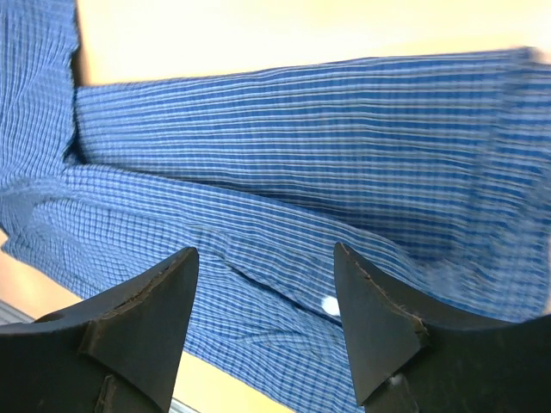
Input: Should the camera pan right to bring the cloth at [408, 159] to the centre of the shot?
Output: Yes.
Input: When listing objects in order starting from the image's right edge, does the white button at [330, 305] come before or after the gripper?
Output: Before.
